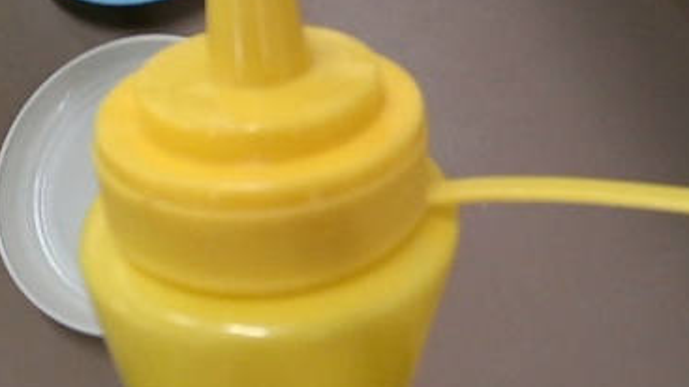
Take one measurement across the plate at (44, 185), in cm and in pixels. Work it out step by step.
Real span ≈ 17.5 cm
Edge pixels: (33, 303), (103, 46)
Span in the image = √((103 - 33)² + (303 - 46)²) = 266 px
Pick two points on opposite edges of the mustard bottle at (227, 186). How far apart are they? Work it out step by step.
Real span ≈ 3.9 cm
Edge pixels: (95, 144), (451, 258)
Span in the image = √((451 - 95)² + (258 - 144)²) = 374 px
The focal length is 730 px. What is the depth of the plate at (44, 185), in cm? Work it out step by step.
Depth = focal length · real span / span in the image = 730 · 17.5 / 266 = 48.0 cm
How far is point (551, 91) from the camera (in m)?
0.484
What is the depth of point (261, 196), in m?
0.065
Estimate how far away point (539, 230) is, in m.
0.457
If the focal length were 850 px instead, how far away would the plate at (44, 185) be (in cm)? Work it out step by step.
Depth = focal length · real span / span in the image = 850 · 17.5 / 266 = 55.9 cm
